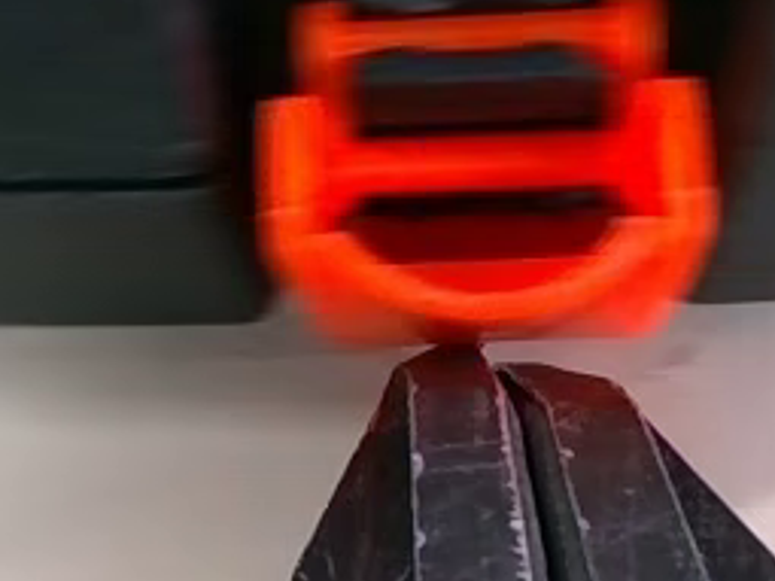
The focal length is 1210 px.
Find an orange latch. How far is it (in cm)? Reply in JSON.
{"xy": [442, 226], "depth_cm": 8.7}
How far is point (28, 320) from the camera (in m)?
0.115
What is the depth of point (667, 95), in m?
0.081
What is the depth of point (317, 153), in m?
0.082
